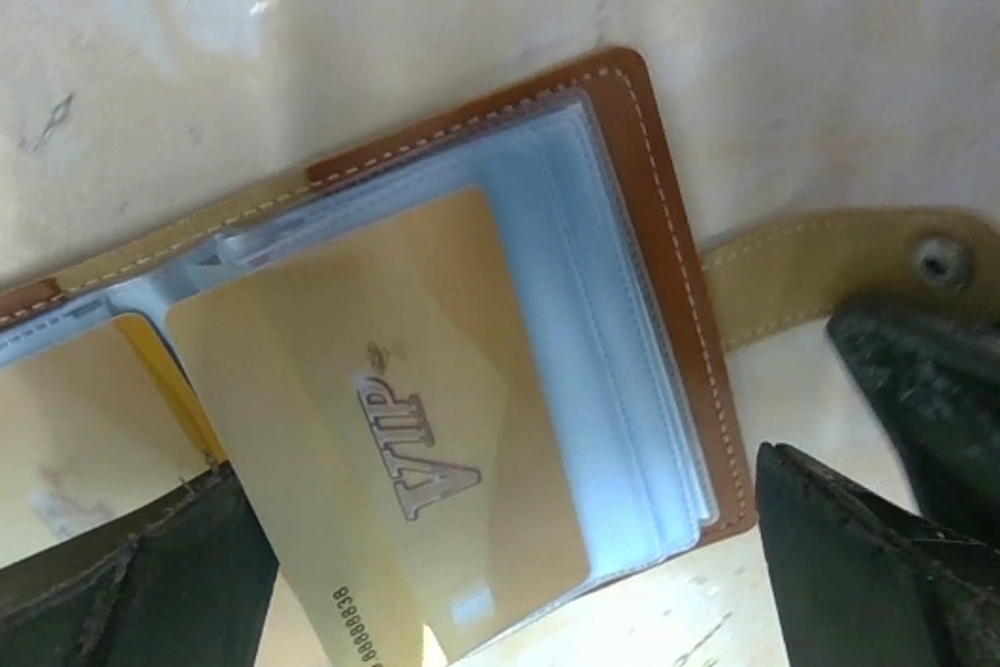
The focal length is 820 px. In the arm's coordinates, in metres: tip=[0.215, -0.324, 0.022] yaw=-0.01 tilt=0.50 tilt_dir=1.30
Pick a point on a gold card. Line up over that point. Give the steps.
Gold card: pixel (403, 456)
Where the gripper would land: (518, 465)
Error right in the picture ~ -0.020 m
Error up in the picture ~ 0.007 m
Picture right, in the arm's axes = (cos(yaw), sin(yaw)) = (cos(-0.01), sin(-0.01)) = (1.000, -0.010)
Picture up, in the arm's axes = (-sin(yaw), cos(yaw)) = (0.010, 1.000)
Move = error right * picture right + error up * picture up = -0.020 * (1.000, -0.010) + 0.007 * (0.010, 1.000) = (-0.020, 0.007) m
Target = tip + move = (0.215, -0.324) + (-0.020, 0.007) = (0.195, -0.317) m
Distance to move = sqrt((-0.020)**2 + 0.007**2) = 0.021 m
Lined up to begin with (within 0.02 m)? 0.021 >= 0.02, so no
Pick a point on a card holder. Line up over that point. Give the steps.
Card holder: pixel (669, 247)
Where the gripper would land: (518, 465)
Error right in the picture ~ 0.029 m
Error up in the picture ~ 0.037 m
Picture right, in the arm's axes = (cos(yaw), sin(yaw)) = (cos(-0.01), sin(-0.01)) = (1.000, -0.010)
Picture up, in the arm's axes = (-sin(yaw), cos(yaw)) = (0.010, 1.000)
Move = error right * picture right + error up * picture up = 0.029 * (1.000, -0.010) + 0.037 * (0.010, 1.000) = (0.029, 0.037) m
Target = tip + move = (0.215, -0.324) + (0.029, 0.037) = (0.244, -0.287) m
Distance to move = sqrt(0.029**2 + 0.037**2) = 0.047 m
Lined up to begin with (within 0.02 m)? 0.047 >= 0.02, so no
